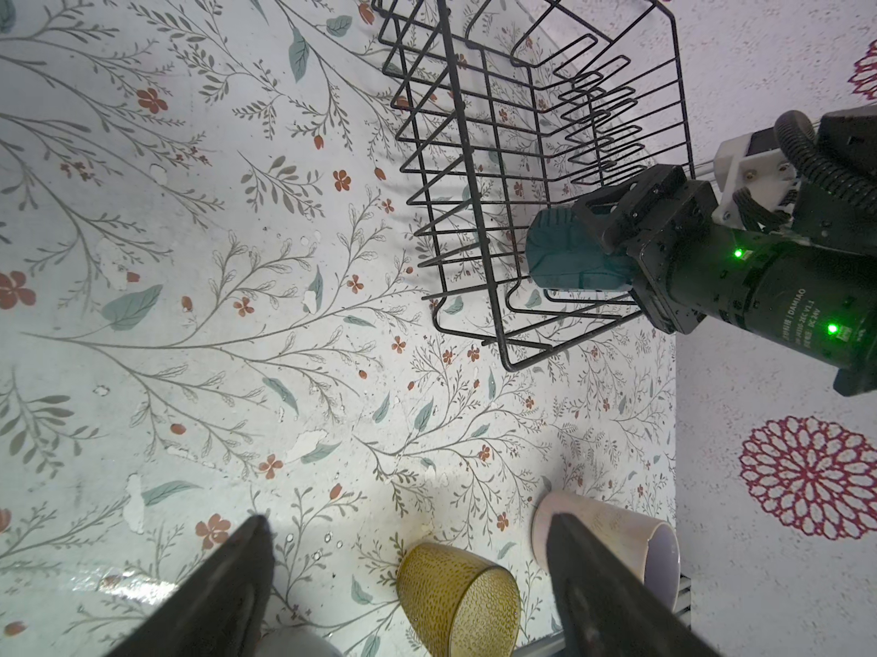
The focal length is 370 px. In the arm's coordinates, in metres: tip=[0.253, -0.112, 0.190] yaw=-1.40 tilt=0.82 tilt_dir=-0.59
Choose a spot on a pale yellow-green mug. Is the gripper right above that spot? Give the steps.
Pale yellow-green mug: at (459, 594)
Where the gripper would land: (242, 431)
Gap right in the picture ≈ 0.121 m
Gap up in the picture ≈ -0.102 m
Picture right, in the arm's axes = (cos(yaw), sin(yaw)) = (cos(-1.40), sin(-1.40)) = (0.170, -0.985)
Picture up, in the arm's axes = (-sin(yaw), cos(yaw)) = (0.985, 0.170)
Move = gap right × picture right + gap up × picture up = 0.121 × (0.170, -0.985) + (-0.102) × (0.985, 0.170) = (-0.080, -0.137) m
Target = tip + move = (0.253, -0.112) + (-0.080, -0.137) = (0.173, -0.249) m
Distance to move = √((-0.080)² + (-0.137)²) = 0.159 m
Lined up (within 0.02 m)? 0.159 ≥ 0.02, so no
